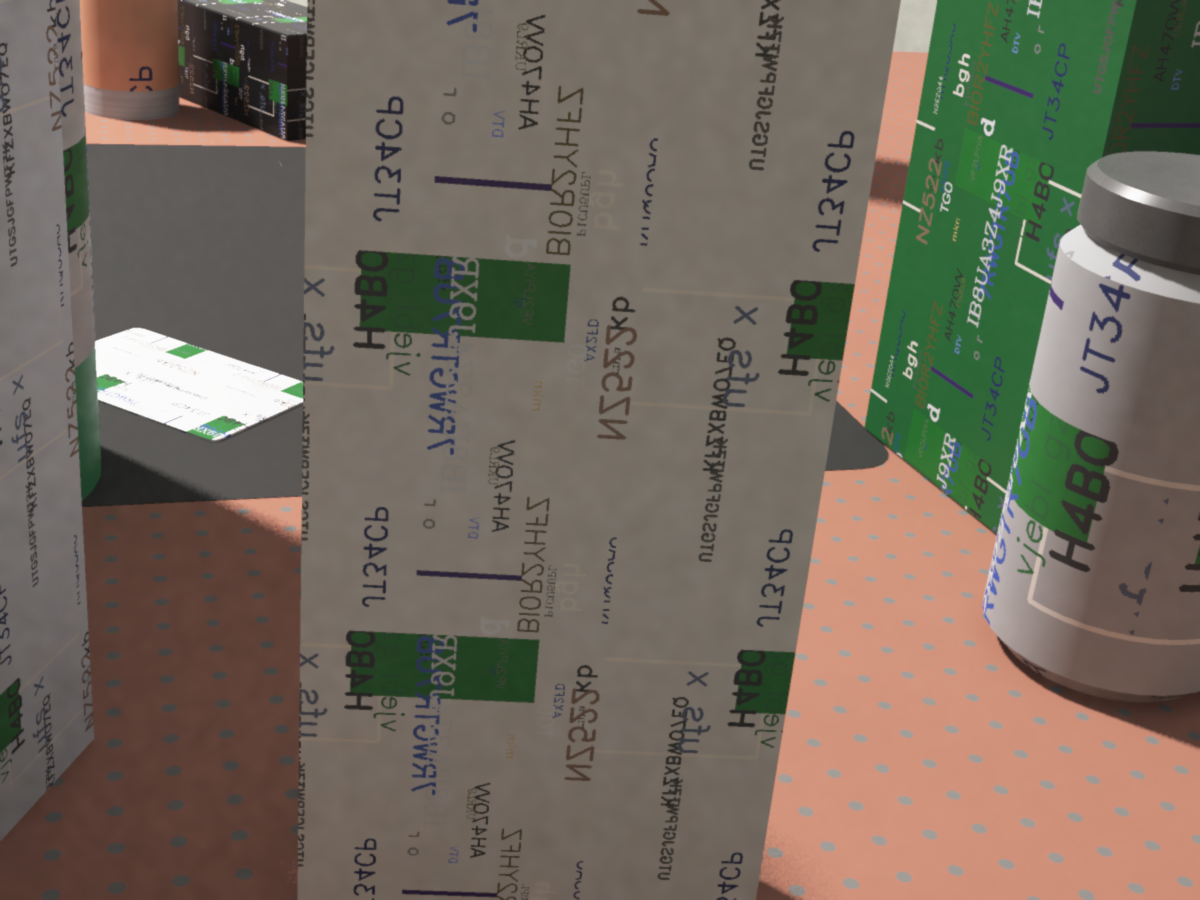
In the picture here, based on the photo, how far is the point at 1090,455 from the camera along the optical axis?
37.2cm

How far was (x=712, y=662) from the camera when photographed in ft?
0.75

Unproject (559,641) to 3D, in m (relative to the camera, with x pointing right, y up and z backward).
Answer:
(-0.006, -0.027, -0.226)

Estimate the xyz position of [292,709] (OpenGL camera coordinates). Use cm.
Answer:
(-7.0, -5.9, -36.1)

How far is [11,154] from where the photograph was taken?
274 mm

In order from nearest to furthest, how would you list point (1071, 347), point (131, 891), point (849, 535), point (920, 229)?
1. point (131, 891)
2. point (1071, 347)
3. point (849, 535)
4. point (920, 229)

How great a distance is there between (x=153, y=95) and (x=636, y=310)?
2.274ft

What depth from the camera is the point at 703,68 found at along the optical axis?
0.19 m

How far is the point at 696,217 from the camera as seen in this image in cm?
20.1

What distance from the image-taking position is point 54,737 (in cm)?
32.6

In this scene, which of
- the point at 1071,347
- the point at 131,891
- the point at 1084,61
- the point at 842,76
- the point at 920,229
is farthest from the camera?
the point at 920,229

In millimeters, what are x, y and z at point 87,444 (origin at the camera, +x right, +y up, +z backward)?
(-142, 2, -442)

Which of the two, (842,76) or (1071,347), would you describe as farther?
(1071,347)

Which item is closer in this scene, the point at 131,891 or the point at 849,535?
the point at 131,891

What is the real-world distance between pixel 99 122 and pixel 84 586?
55.6 centimetres

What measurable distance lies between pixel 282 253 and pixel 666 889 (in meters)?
0.46

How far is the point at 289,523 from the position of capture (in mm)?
443

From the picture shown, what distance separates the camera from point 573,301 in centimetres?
20.5

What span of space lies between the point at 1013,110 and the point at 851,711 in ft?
0.60

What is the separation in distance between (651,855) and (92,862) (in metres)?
0.13

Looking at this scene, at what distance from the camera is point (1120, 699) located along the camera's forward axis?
39.4 centimetres

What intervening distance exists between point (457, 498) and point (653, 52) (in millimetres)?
65

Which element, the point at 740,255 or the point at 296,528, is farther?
the point at 296,528
